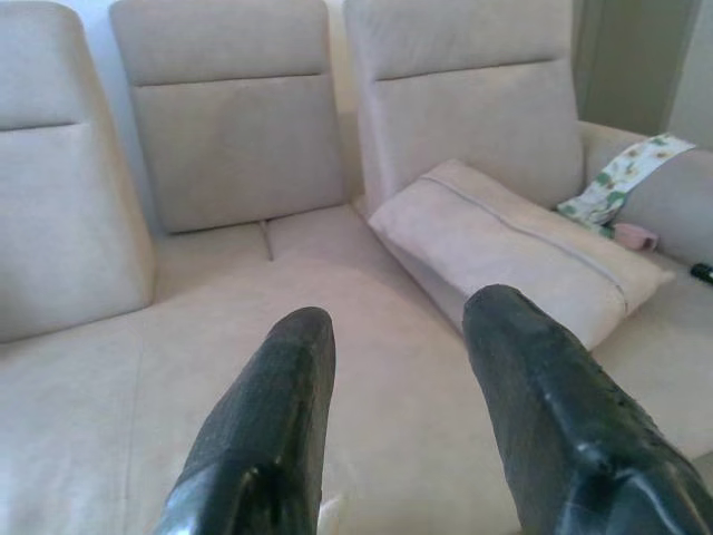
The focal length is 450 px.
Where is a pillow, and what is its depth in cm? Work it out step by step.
Location: (479, 234)
Edge pixels: (395, 195), (625, 316)
Size in the image = √((625 − 395)² + (316 − 195)²) = 260 px
Physical size ≈ 50.6 cm
Depth = focal length × physical size ÷ size in the image = 450 × 50.6 ÷ 260 = 87.6 cm
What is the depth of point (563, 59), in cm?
115.2
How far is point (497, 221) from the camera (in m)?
0.872
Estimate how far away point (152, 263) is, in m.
1.036
